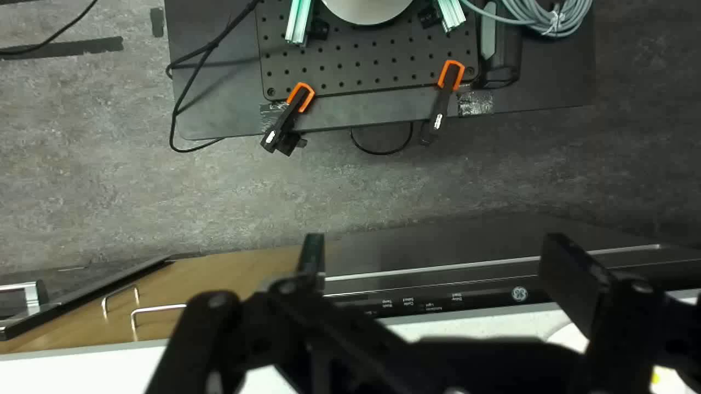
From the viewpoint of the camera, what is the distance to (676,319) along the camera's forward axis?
110 mm

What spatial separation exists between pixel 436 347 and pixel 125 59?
1.522 metres

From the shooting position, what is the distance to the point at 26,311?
0.803 metres

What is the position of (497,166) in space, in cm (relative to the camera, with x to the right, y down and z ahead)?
(44.7, -9.6, 123.3)

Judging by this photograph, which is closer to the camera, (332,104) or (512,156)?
(332,104)

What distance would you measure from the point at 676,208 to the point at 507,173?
50.2 centimetres

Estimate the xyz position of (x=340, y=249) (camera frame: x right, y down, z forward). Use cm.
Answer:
(-2.4, 11.4, 88.1)

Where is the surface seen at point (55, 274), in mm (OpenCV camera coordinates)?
(-944, 245, 1281)

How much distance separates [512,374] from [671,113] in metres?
1.452

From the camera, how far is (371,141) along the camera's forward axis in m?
1.264

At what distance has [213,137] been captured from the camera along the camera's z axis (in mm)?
568

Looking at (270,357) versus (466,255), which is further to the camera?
(466,255)

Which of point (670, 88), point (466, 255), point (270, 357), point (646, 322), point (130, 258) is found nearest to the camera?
point (646, 322)

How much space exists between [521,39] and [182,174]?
1.141 meters

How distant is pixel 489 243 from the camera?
2.508 ft

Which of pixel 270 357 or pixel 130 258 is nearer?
pixel 270 357

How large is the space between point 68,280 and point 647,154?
1764mm

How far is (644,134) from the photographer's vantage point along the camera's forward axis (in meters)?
1.193

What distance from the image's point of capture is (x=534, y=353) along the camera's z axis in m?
0.091

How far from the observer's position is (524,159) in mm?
1224

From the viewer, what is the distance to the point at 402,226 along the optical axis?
127.1cm

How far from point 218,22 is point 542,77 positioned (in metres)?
0.439

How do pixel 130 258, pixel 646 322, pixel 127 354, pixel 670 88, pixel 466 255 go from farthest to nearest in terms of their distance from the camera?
1. pixel 130 258
2. pixel 670 88
3. pixel 466 255
4. pixel 127 354
5. pixel 646 322
